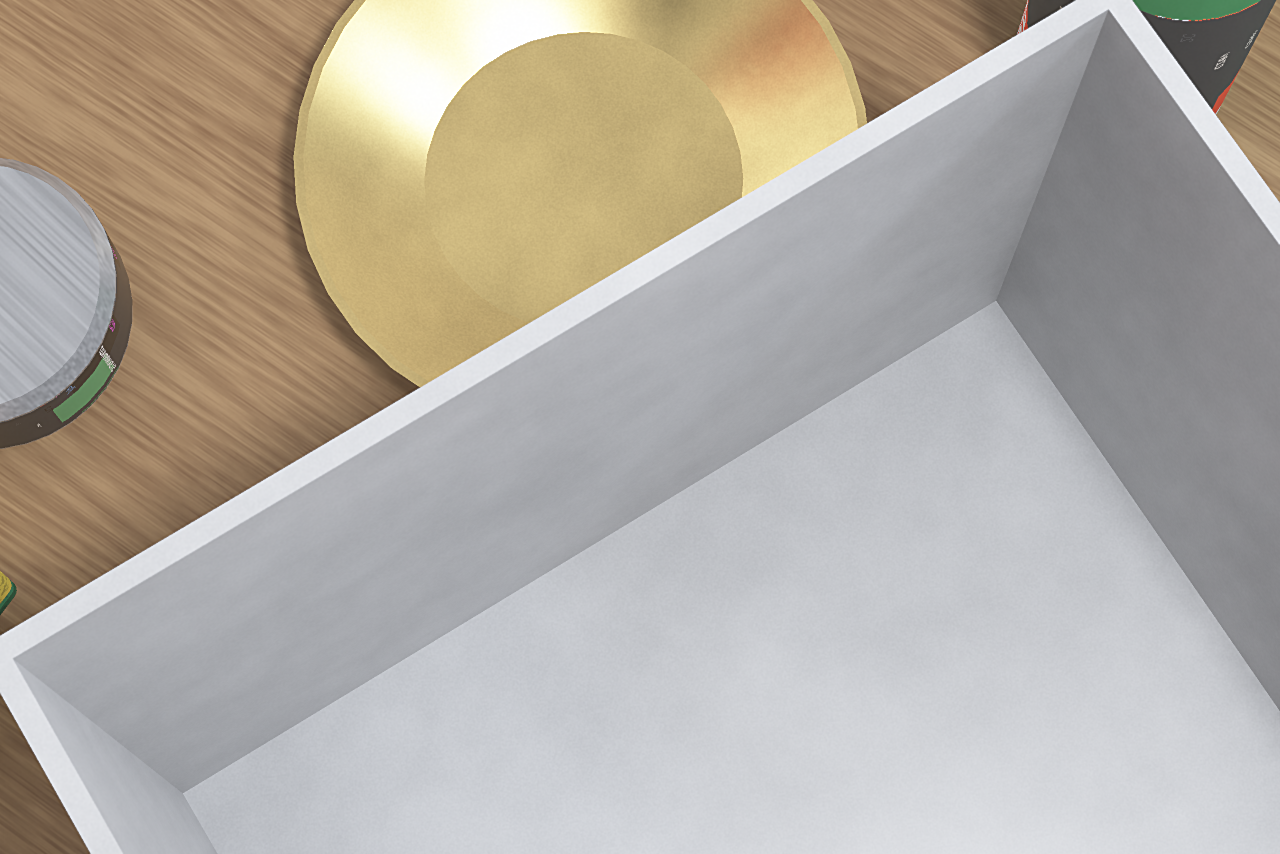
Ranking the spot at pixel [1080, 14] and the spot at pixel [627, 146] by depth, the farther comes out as the spot at pixel [627, 146].
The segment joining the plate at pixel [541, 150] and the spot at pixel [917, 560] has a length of 6.9 in.
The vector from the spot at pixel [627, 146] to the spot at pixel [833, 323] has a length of 5.3 in.
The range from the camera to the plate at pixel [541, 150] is 33.3 in.
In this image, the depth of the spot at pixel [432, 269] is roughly 32.8 in.
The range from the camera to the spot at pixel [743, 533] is 32.1 in.
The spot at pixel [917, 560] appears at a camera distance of 32.0 in.
